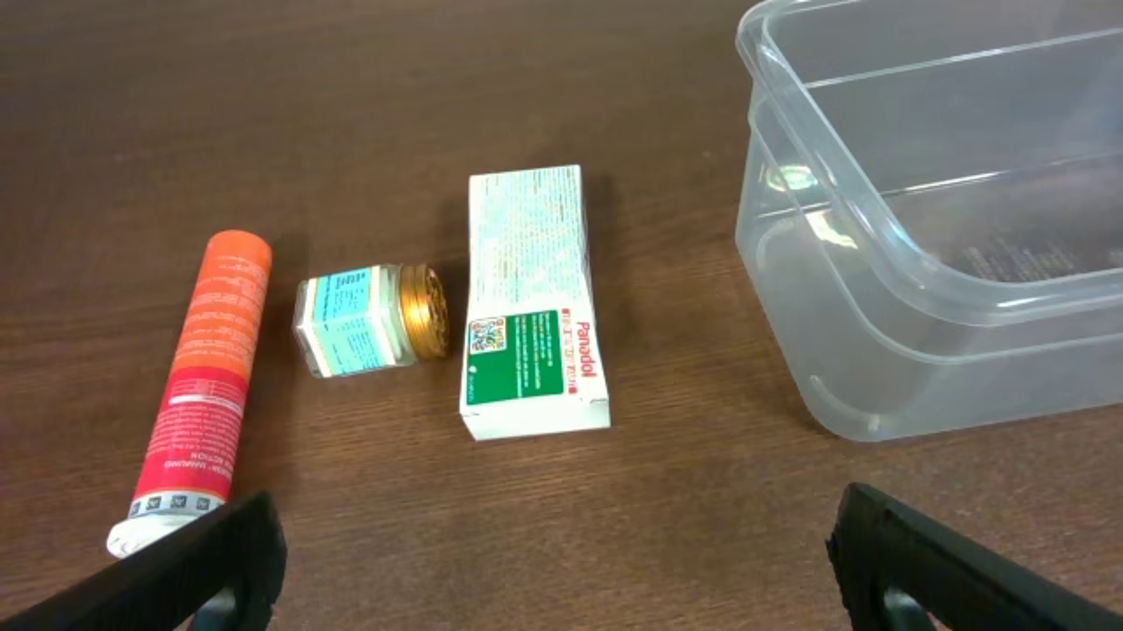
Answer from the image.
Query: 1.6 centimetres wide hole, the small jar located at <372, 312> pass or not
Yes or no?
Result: no
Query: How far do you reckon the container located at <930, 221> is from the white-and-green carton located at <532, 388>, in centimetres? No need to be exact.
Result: 20 centimetres
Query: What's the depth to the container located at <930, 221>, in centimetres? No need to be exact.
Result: 26 centimetres
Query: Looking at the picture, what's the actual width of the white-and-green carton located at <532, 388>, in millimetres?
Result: 46 millimetres
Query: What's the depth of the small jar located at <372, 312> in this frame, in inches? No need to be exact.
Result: 8 inches
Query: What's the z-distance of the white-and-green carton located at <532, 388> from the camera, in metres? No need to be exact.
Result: 0.20 metres
